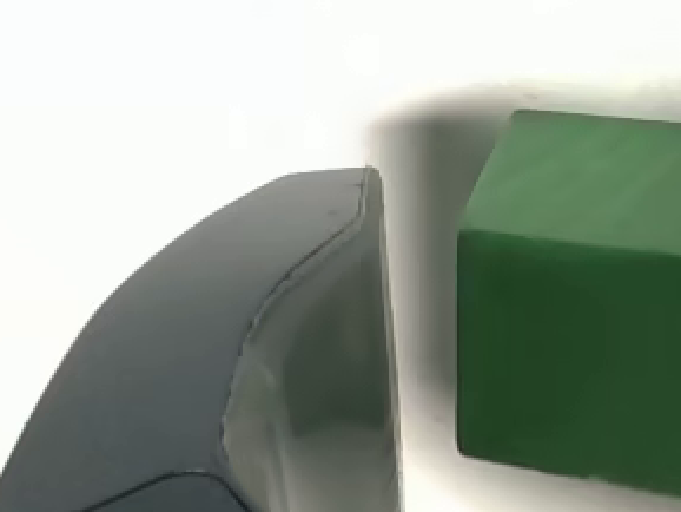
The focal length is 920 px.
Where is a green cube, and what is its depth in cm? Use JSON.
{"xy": [616, 296], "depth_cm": 11.5}
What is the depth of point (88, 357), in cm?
8.8
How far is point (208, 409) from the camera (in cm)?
8.0
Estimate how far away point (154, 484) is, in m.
0.07
